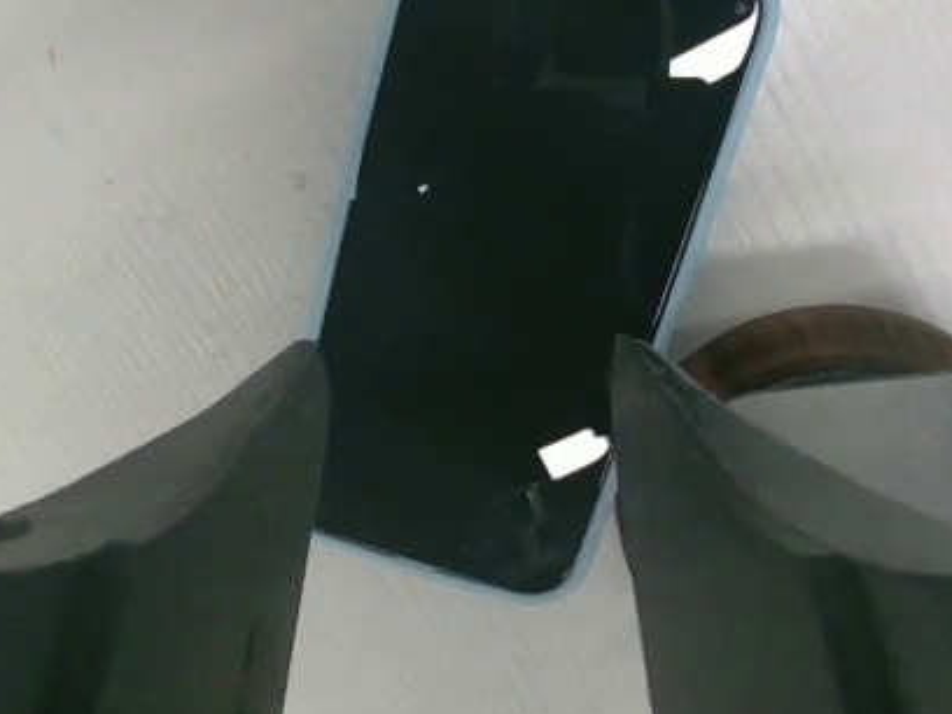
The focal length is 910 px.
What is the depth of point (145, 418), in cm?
21.7
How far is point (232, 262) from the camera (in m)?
0.205
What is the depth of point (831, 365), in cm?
18.0
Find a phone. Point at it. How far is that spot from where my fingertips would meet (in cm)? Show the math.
Where the fingertips would meet: pixel (467, 360), depth ≈ 14.9 cm
Phone: pixel (579, 43), depth ≈ 18.1 cm
Ahead = object depth − fingertip depth = 18.1 − 14.9 = 3.2 cm
Right of the fingertips ≈ 2.2 cm
Down from the fingertips ≈ -5.9 cm
Total distance = √(ahead² + right² + down²) = √(3.2² + 2.2² + (-5.9)²) = 7.1 cm
